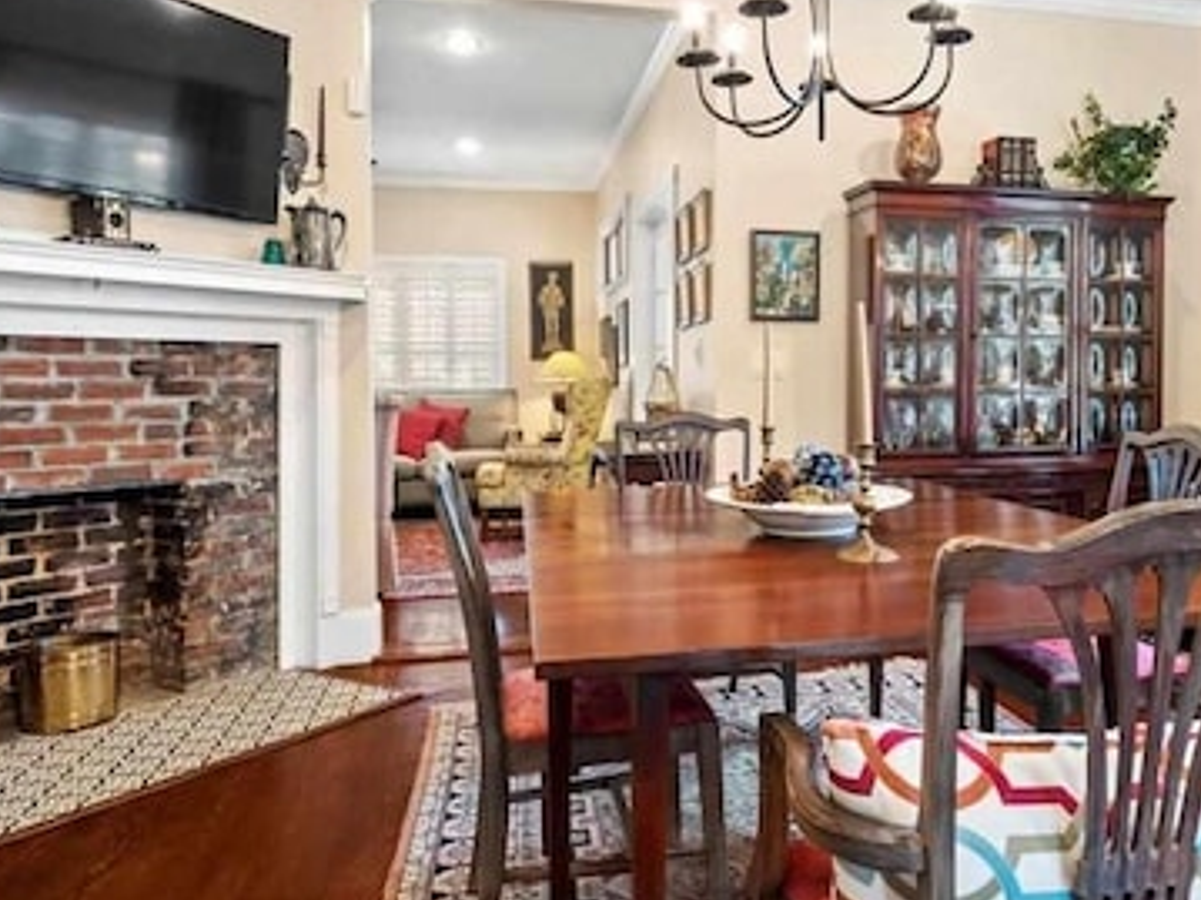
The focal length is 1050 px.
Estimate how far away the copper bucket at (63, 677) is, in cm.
310.9
